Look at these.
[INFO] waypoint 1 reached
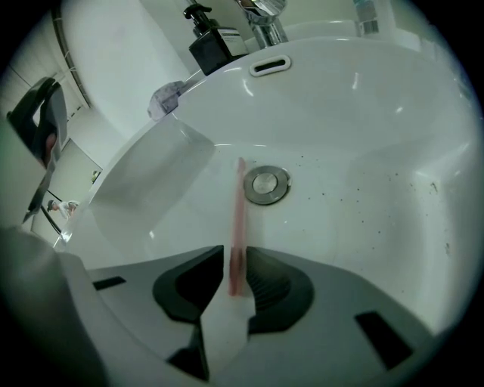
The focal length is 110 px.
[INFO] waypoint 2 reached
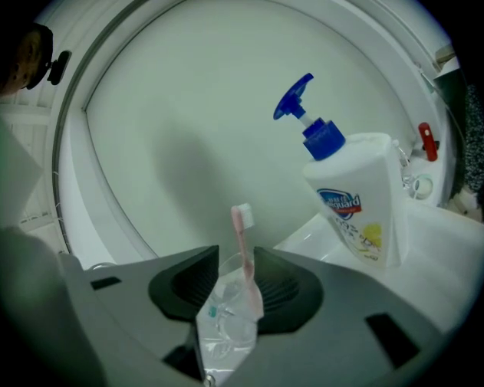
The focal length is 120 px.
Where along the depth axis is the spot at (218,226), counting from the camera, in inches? 14.8 in.
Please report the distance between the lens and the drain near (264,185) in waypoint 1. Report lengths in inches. 5.8 in.
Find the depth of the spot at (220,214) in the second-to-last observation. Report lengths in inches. 6.0 in.
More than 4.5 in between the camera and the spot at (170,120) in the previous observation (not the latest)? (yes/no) Yes.
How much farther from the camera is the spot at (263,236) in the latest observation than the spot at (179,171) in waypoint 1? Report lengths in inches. 4.4 in.
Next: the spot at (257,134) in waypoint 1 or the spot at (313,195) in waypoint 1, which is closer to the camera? The spot at (313,195) in waypoint 1.
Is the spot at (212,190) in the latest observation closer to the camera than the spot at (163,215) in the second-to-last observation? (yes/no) No.
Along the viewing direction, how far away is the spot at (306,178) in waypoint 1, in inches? 5.0 in.
